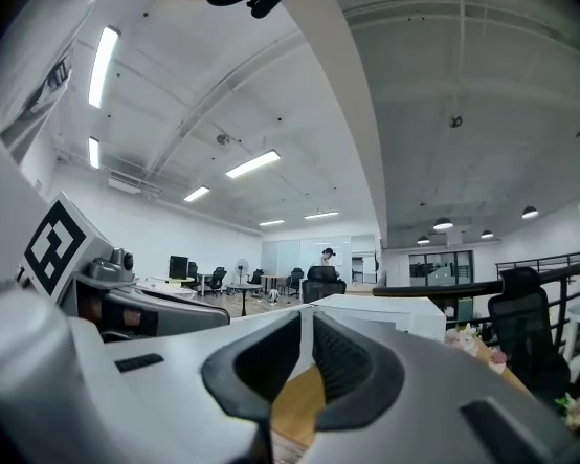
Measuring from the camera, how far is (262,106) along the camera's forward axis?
6.500 ft

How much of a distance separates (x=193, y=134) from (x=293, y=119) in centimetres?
173.7

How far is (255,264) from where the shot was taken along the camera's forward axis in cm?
544.2

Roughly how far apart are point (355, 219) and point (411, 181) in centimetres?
230.4

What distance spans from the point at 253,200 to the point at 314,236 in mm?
2176

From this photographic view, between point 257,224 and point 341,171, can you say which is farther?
point 257,224

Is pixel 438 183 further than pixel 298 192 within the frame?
No

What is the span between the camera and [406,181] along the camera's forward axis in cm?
252.6

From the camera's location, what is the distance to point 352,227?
15.331 feet

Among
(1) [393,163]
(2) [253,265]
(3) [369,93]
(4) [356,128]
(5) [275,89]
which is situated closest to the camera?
(3) [369,93]

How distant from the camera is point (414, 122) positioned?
1476 millimetres

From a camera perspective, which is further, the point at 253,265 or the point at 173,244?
the point at 253,265

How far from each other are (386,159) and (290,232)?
3739 mm

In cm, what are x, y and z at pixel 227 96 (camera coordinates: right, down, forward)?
(-88.1, -180.8, 171.2)

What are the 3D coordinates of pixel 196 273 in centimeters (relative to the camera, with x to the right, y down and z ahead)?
(-259.2, 113.3, 401.0)

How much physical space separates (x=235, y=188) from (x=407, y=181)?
390.1 cm

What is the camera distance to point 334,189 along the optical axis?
3.670 m

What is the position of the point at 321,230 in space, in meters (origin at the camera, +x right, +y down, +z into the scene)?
(1.027, -0.036, 5.009)

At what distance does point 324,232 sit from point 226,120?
3.931m

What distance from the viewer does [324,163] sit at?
297.4cm

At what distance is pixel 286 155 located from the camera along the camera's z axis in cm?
288.6

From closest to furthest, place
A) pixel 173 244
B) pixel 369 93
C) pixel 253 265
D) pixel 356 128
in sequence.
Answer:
pixel 369 93, pixel 356 128, pixel 173 244, pixel 253 265

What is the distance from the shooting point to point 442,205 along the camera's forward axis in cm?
293.7
